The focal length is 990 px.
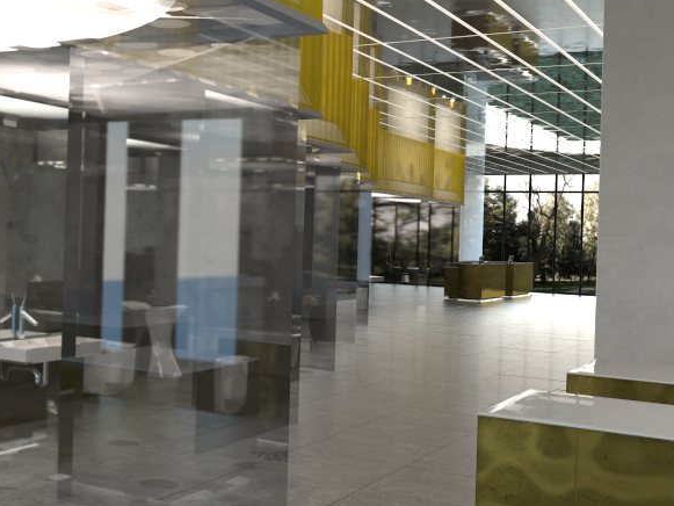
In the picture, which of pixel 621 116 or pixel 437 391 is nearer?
pixel 621 116

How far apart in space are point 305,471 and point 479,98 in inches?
668

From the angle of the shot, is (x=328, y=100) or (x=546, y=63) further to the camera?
(x=546, y=63)

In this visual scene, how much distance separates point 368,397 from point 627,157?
197 inches

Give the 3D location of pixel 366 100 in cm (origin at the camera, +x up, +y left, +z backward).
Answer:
(342, -59, -2283)

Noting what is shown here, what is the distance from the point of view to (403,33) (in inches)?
692

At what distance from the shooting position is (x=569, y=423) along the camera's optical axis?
7199 mm

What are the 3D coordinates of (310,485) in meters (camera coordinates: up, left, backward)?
(-2.19, 0.29, -9.58)

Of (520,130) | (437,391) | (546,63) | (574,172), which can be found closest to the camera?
(437,391)

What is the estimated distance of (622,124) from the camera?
1294 cm

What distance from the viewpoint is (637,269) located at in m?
12.9

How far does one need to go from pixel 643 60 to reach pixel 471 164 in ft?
112

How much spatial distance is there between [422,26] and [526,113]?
12158mm

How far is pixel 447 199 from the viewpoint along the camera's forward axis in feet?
132

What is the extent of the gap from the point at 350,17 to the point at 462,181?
2616 cm

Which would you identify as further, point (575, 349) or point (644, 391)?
point (575, 349)

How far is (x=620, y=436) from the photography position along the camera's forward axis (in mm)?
7019

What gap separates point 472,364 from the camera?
20.2m

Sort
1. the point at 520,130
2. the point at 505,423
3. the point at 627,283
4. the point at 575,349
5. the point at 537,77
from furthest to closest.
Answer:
the point at 520,130 → the point at 575,349 → the point at 537,77 → the point at 627,283 → the point at 505,423

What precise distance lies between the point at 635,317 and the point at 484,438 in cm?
608

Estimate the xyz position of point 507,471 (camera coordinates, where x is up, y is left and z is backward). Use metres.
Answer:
(-1.50, -1.11, -7.29)

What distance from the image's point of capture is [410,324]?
29135mm

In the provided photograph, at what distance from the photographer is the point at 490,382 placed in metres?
17.8
